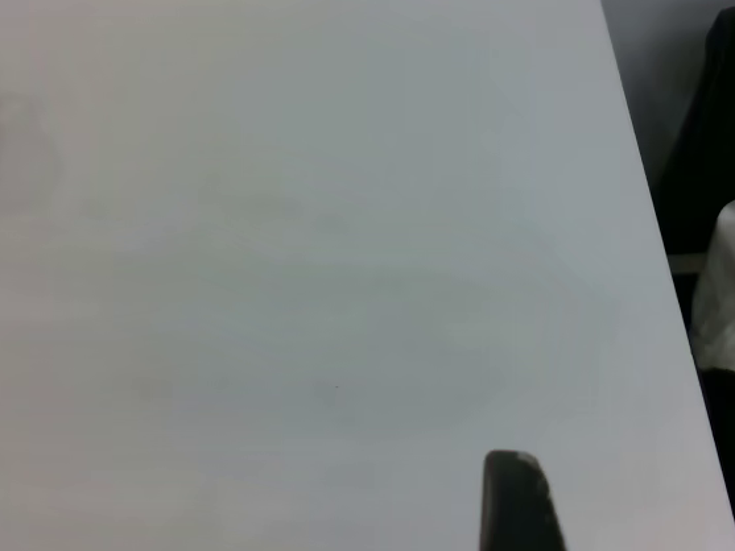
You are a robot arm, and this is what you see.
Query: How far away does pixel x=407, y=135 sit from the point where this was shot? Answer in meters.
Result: Estimated at 0.618 meters.
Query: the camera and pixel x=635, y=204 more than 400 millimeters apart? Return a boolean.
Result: true
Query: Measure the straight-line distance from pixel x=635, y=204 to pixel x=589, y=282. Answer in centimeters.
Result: That's roughly 8.4 centimeters.
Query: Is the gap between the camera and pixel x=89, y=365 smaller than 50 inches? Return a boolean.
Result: true
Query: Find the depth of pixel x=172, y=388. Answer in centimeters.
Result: It's 49.1 centimeters away.
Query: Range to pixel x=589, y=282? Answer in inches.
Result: It's 22.3 inches away.
